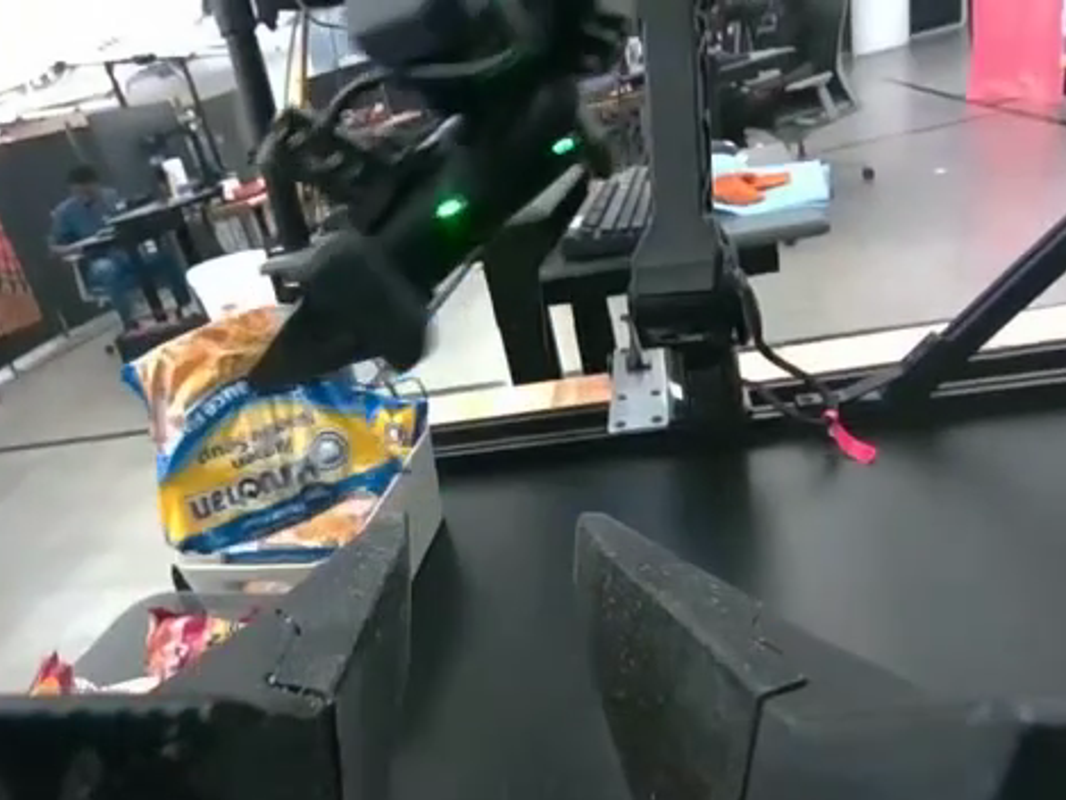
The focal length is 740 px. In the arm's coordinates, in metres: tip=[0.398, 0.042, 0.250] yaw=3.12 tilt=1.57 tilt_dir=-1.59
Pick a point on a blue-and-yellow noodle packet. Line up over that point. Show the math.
Blue-and-yellow noodle packet: at (271, 455)
Spot straight below the gripper: below the picture
Offset right in the picture ~ -0.135 m
Offset up in the picture ~ 0.327 m
Picture right, in the arm's axes = (cos(yaw), sin(yaw)) = (cos(3.12), sin(3.12)) = (-1.000, 0.022)
Picture up, in the arm's axes = (-sin(yaw), cos(yaw)) = (-0.022, -1.000)
Move = offset right * picture right + offset up * picture up = -0.135 * (-1.000, 0.022) + 0.327 * (-0.022, -1.000) = (0.128, -0.330) m
Goal = tip + move = (0.398, 0.042) + (0.128, -0.330) = (0.526, -0.288) m
Length of the move = sqrt(0.128**2 + (-0.330)**2) = 0.354 m
Lined up before the move (within 0.02 m)? 0.354 >= 0.02, so no
